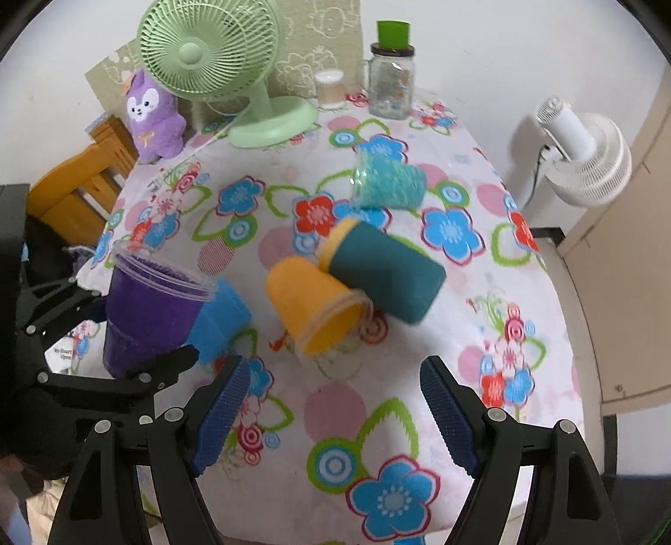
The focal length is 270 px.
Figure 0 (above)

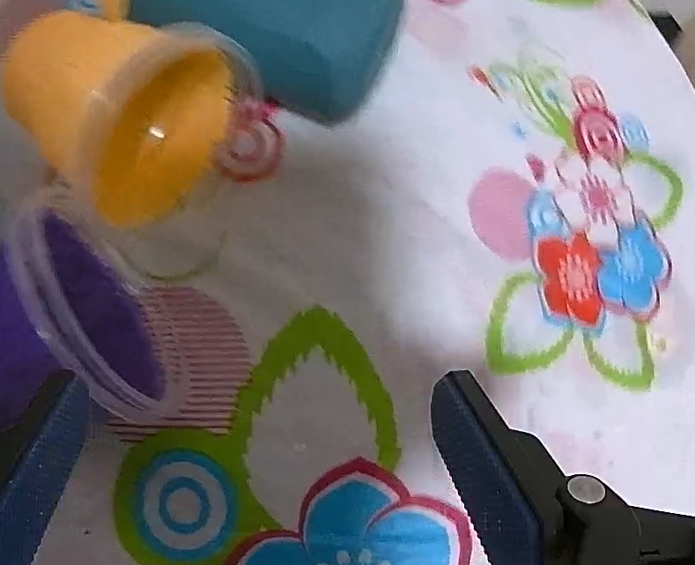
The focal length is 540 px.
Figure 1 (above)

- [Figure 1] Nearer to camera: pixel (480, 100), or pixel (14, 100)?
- pixel (14, 100)
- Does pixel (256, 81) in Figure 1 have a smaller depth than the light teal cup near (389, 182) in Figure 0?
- yep
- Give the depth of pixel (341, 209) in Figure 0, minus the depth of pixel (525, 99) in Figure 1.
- 4.2 inches
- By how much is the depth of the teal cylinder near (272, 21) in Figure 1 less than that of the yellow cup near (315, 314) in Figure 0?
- 1.2 inches
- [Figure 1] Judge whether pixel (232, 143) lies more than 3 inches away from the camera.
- yep
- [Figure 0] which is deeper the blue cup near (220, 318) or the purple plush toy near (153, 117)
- the purple plush toy
